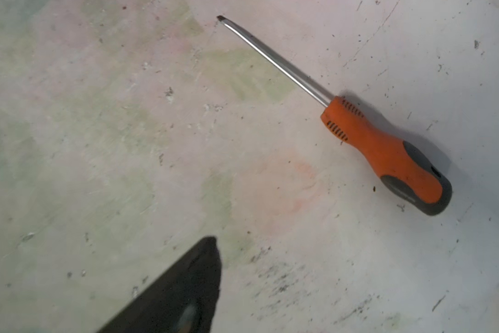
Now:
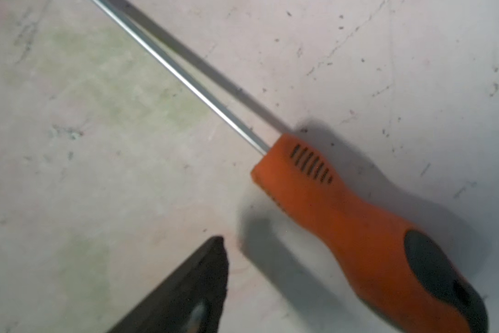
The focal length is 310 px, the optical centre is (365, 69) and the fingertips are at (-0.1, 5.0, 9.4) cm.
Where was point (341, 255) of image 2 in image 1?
[371, 155]
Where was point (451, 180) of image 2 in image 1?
[423, 120]
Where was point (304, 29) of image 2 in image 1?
[341, 42]
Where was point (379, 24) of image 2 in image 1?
[378, 38]
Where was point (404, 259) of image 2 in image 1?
[404, 151]
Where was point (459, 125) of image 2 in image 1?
[424, 88]
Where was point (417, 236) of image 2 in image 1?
[409, 144]
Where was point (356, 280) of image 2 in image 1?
[381, 167]
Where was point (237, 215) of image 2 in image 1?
[307, 150]
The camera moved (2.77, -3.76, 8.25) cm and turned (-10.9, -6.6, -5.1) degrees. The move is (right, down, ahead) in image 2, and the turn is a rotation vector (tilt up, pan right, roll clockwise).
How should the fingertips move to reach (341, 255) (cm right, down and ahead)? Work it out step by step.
Same point in image 1: (371, 155)
Lens distortion: small
Corrected for the turn = (371, 155) rotated by (10.9, 6.6, 5.1) degrees = (401, 96)
Parallax in y = 96 - 255 = -159 px
Pixels from centre = 96 - 69 = 27 px
Depth = (focal length × move down - pixels from centre × move ahead) / parallax = (310 × (-3.76) - 27 × 8.25) / (-159) = (-1165.6 - 222.75) / (-159) = -1388.35 / (-159) = 8.7 cm
Right of the camera ≈ -0.7 cm
Down from the camera ≈ 4.9 cm
From the fingertips = (right, down, depth) - fingertips = (-0.7, 4.9, 8.7) - (-0.1, 5.0, 9.4) = (-0.6, -0.1, -0.7) cm
If I closed now, would that point be between the fingertips? yes
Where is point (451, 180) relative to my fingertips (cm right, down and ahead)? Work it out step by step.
Same point in image 1: (423, 120)
Lens distortion: small
Corrected for the turn = (423, 120) rotated by (10.9, 6.6, 5.1) degrees = (458, 68)
Parallax in y = 68 - 180 = -112 px
Pixels from centre = 68 - 69 = -1 px
Depth = (focal length × move down - pixels from centre × move ahead) / parallax = (310 × (-3.76) - (-1) × 8.25) / (-112) = (-1165.6 - (-8.25)) / (-112) = -1157.35 / (-112) = 10.3 cm
Right of the camera ≈ 2.9 cm
Down from the camera ≈ 3.5 cm
From the fingertips = (right, down, depth) - fingertips = (2.9, 3.5, 10.3) - (-0.1, 5.0, 9.4) = (3.0, -1.5, 0.9) cm
If I closed now, would that point be between the fingertips? no
